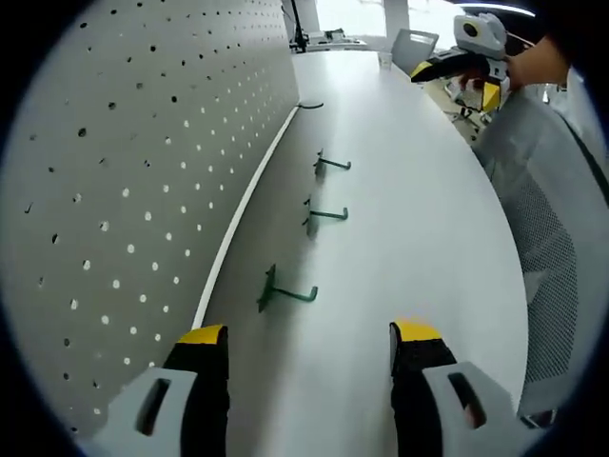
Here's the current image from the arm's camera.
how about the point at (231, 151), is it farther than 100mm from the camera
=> Yes.
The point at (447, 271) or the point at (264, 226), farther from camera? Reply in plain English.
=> I think the point at (264, 226).
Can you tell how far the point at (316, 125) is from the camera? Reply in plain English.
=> 331mm or so.
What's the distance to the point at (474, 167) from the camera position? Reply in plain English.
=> The camera is 228mm from the point at (474, 167).
